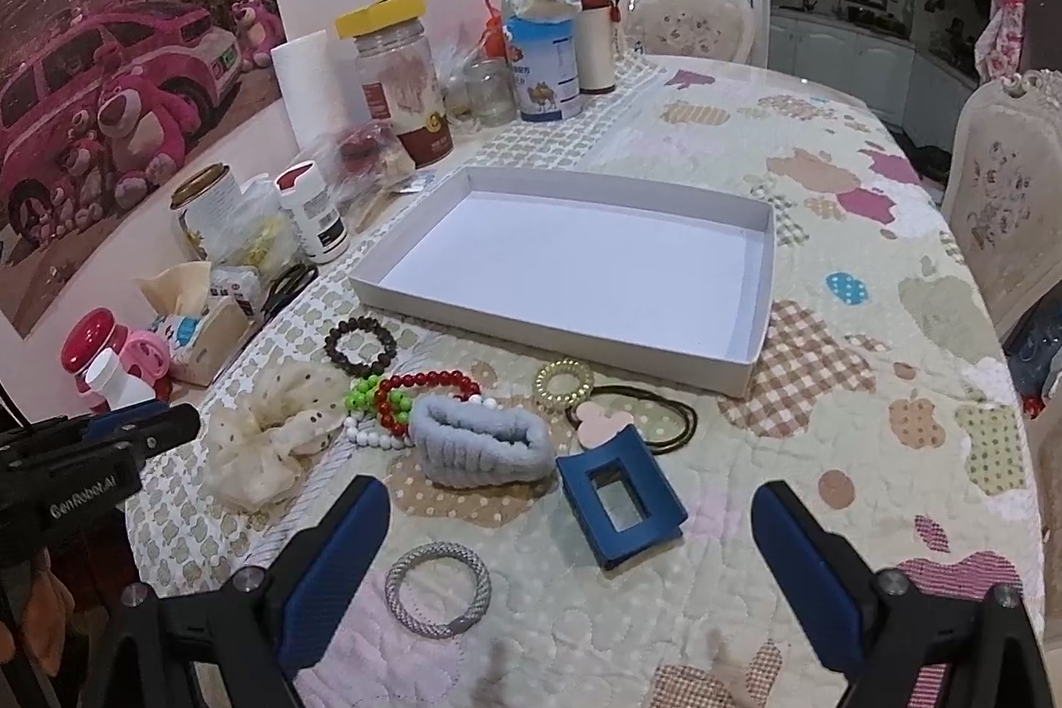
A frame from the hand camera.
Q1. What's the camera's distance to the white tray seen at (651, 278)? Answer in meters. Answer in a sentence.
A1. From the viewpoint of this photo, the white tray seen at (651, 278) is 0.369 m away.

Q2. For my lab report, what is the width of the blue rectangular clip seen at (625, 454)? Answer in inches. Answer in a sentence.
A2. The span of the blue rectangular clip seen at (625, 454) from edge to edge is 1.9 in.

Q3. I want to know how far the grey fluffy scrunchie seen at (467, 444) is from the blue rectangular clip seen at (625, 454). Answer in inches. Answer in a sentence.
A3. The distance from the grey fluffy scrunchie seen at (467, 444) to the blue rectangular clip seen at (625, 454) is 3.3 in.

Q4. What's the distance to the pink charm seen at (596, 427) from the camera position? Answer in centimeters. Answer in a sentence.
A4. The range from the camera to the pink charm seen at (596, 427) is 27.7 cm.

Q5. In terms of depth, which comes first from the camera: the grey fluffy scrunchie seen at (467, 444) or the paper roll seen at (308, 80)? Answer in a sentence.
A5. Checking the grey fluffy scrunchie seen at (467, 444) against the paper roll seen at (308, 80), the one with less depth is the grey fluffy scrunchie.

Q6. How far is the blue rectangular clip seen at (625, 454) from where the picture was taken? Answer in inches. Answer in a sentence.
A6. The blue rectangular clip seen at (625, 454) is at a depth of 9.5 in.

